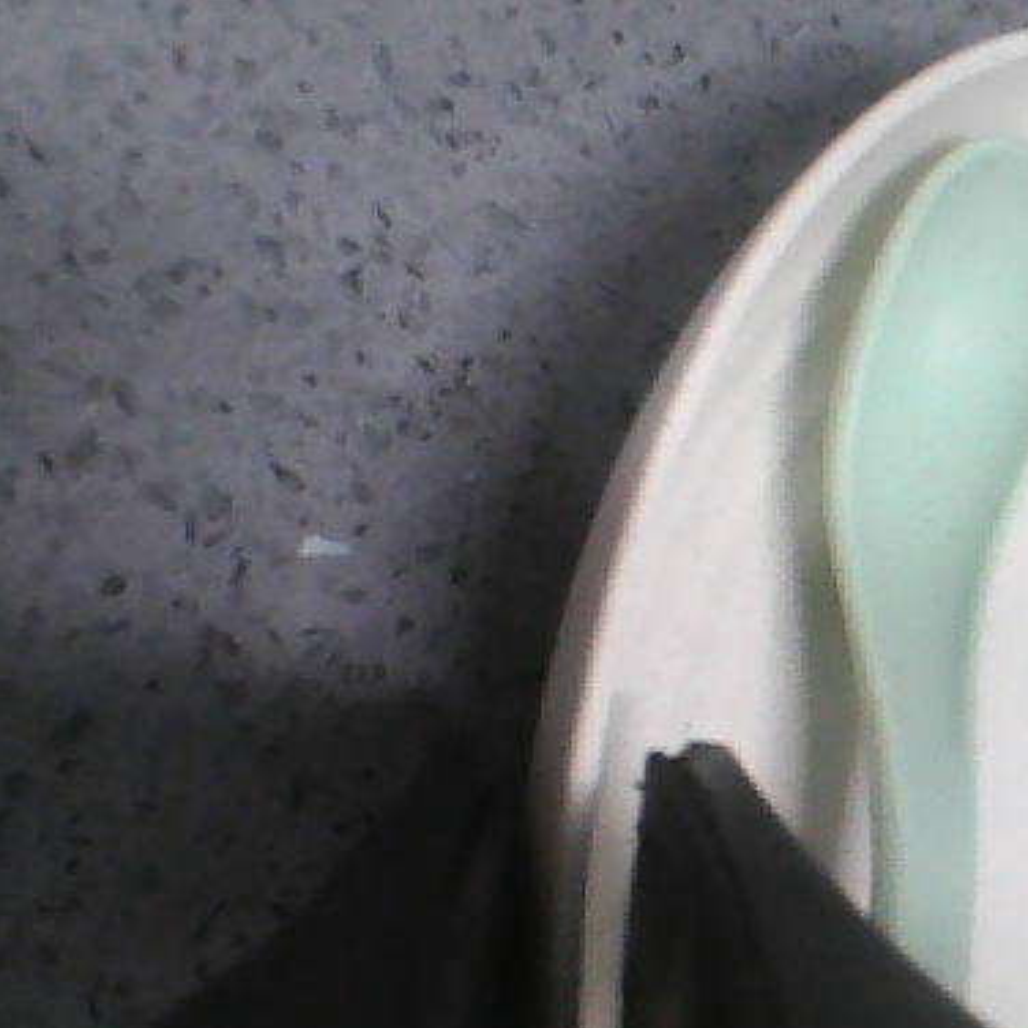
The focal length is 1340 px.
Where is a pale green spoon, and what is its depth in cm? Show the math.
Position in the image: (963, 329)
Endpoints: (874, 845), (989, 141)
Span in pixels = √((989 − 874)² + (845 − 141)²) = 713 px
Actual span ≈ 8.7 cm
Depth = focal length × actual span / span in pixels = 1340 × 8.7 / 713 = 16.4 cm
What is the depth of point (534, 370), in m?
0.154
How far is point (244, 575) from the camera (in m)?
0.130
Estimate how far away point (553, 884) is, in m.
0.115
